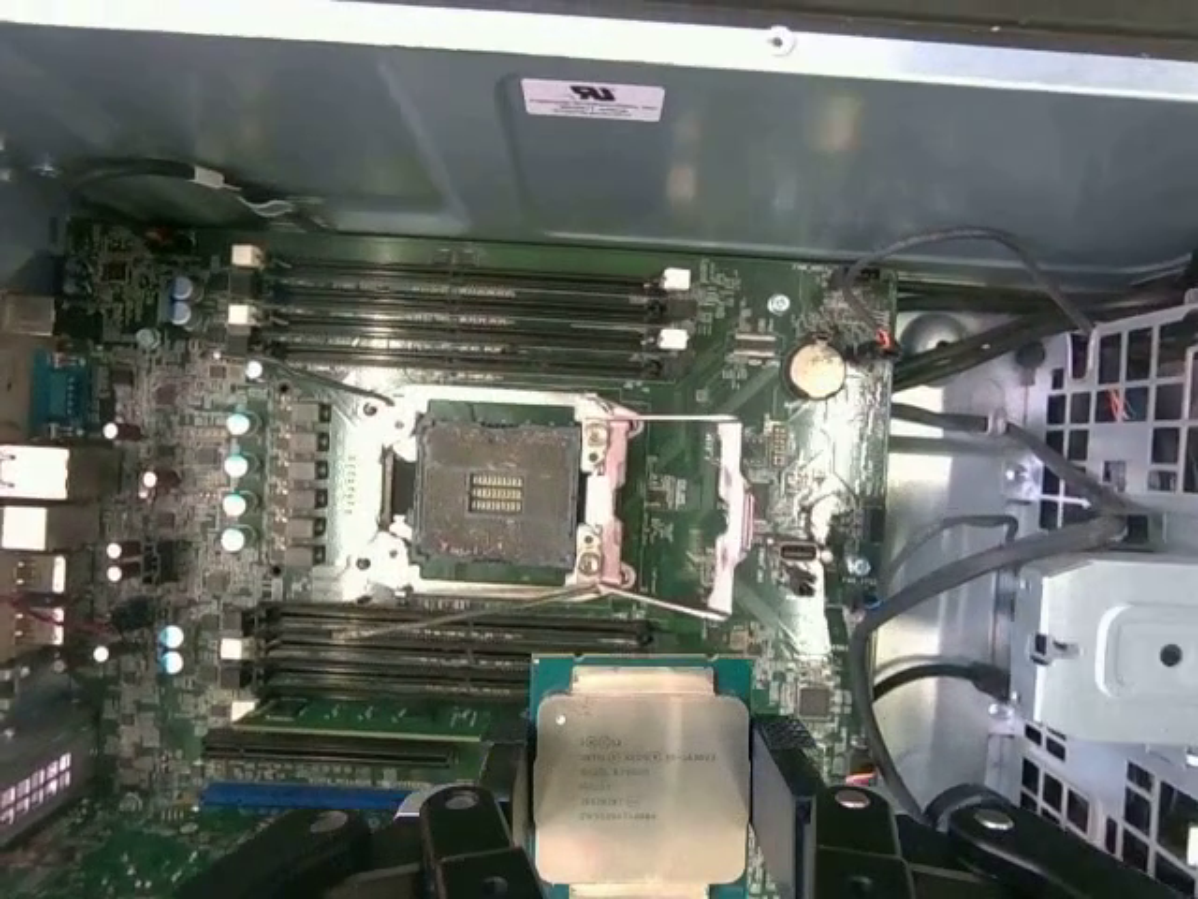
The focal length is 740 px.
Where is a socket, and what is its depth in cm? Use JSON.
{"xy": [496, 491], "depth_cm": 26.9}
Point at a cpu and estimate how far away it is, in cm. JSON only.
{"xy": [628, 765], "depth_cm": 14.3}
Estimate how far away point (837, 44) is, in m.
0.12
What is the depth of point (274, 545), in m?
0.27
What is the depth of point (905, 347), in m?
0.29
